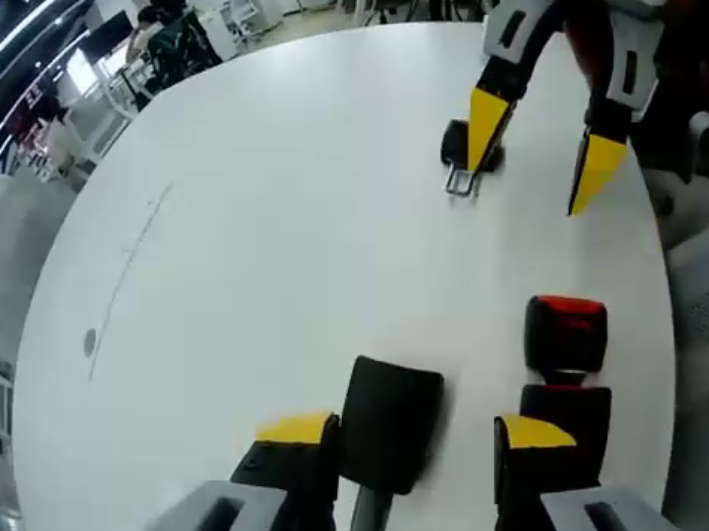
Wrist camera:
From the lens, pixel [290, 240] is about 0.27m away.
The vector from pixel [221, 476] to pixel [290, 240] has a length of 0.20m.
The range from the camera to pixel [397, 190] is 0.26m.
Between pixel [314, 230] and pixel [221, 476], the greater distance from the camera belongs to pixel [314, 230].
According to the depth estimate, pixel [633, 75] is 0.09m from the camera.
